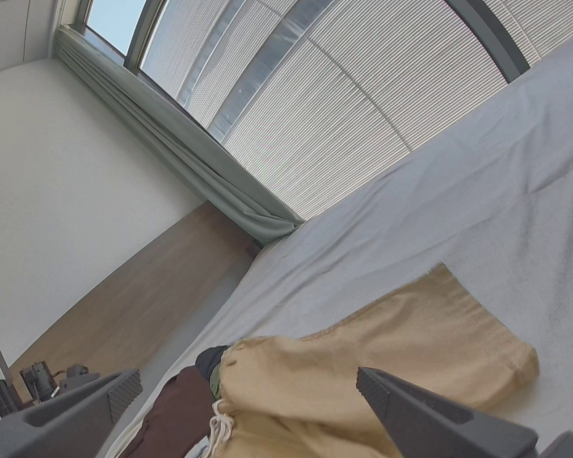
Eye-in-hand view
What is the distance between the camera and the point at (97,203)? I need it in cm. Number only.
94.2
How much distance separates the camera from the point at (99,137)? I need it in cm. Number only.
110.5
Figure out whether the point at (300,158) or the point at (447,192) is nearer the camera.
point at (447,192)
Depth estimate for the point at (130,342), please. I need it in cm. Number only.
73.7
In this image, which is closer: the point at (396,126) or the point at (425,180)?
point at (425,180)
What is the Euclidean distance between the point at (425,180) and the point at (447,192)? I need it in cm. Number only.
13.9
